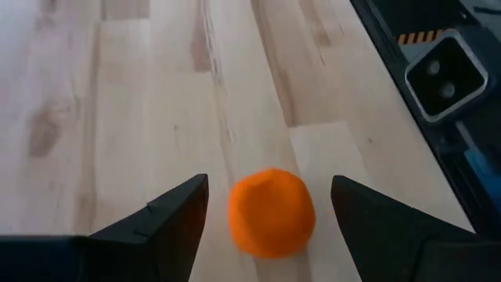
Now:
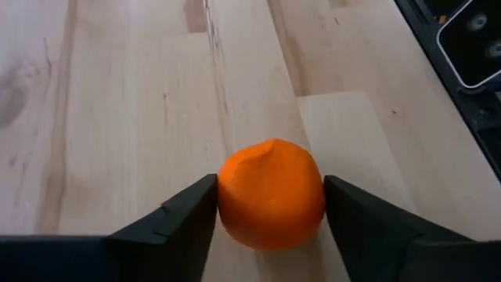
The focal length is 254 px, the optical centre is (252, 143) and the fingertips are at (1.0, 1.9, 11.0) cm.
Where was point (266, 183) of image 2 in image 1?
[266, 207]
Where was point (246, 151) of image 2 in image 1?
[248, 179]
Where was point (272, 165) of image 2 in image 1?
[271, 191]
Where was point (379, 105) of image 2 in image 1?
[357, 134]
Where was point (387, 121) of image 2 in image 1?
[364, 148]
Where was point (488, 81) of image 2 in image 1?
[446, 116]
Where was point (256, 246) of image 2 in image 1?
[257, 255]
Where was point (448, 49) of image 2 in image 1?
[413, 87]
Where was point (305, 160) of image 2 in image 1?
[298, 185]
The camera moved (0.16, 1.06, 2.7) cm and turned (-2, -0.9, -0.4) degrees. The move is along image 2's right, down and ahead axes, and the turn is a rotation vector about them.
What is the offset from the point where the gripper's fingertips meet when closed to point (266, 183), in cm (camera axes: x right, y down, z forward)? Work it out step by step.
In image 1: (266, 207)
Lens distortion: small
Without the rotation = (266, 207) rotated by (2, 0.9, 0.4) degrees = (269, 198)
Shift in y = 198 - 183 = 15 px
Pixels from centre = 198 - 143 = 55 px
Depth = (focal length · move down - pixels from centre · move ahead) / shift = (254 · 1.06 - 55 · 2.7) / 15 = (269.24 - 148.5) / 15 = 120.74 / 15 = 8.0 cm
Right of the camera = (x - centre x) · depth / focal length = (266 - 252) · 8.0 / 254 = 0.4 cm
Down from the camera = (y - centre y) · depth / focal length = (183 - 143) · 8.0 / 254 = 1.3 cm
From the fingertips = (right, down, depth) - fingertips = (0.4, 1.3, 8.0) - (1.0, 1.9, 11.0) = (-0.6, -0.6, -3.0) cm
Between the fingers? maybe
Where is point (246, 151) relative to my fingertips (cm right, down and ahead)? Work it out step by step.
In image 1: (248, 179)
Lens distortion: small
Without the rotation = (248, 179) rotated by (2, 0.9, 0.4) degrees = (252, 170)
Shift in y = 170 - 151 = 19 px
Pixels from centre = 170 - 143 = 27 px
Depth = (focal length · move down - pixels from centre · move ahead) / shift = (254 · 1.06 - 27 · 2.7) / 19 = (269.24 - 72.9) / 19 = 196.34 / 19 = 10.3 cm
Right of the camera = (x - centre x) · depth / focal length = (246 - 252) · 10.3 / 254 = -0.2 cm
Down from the camera = (y - centre y) · depth / focal length = (151 - 143) · 10.3 / 254 = 0.3 cm
From the fingertips = (right, down, depth) - fingertips = (-0.2, 0.3, 10.3) - (1.0, 1.9, 11.0) = (-1.2, -1.6, -0.7) cm
Between the fingers? maybe
